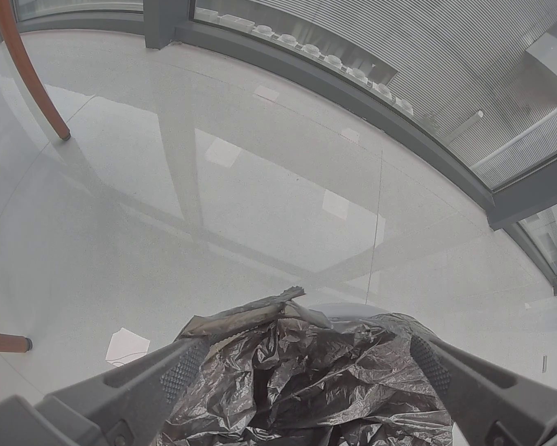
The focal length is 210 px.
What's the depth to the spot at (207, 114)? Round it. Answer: 46 centimeters
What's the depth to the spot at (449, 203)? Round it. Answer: 59 centimeters
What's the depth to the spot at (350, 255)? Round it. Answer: 41 centimeters
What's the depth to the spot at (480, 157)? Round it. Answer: 60 centimeters
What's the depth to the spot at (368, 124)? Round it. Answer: 61 centimeters
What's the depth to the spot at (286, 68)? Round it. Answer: 56 centimeters
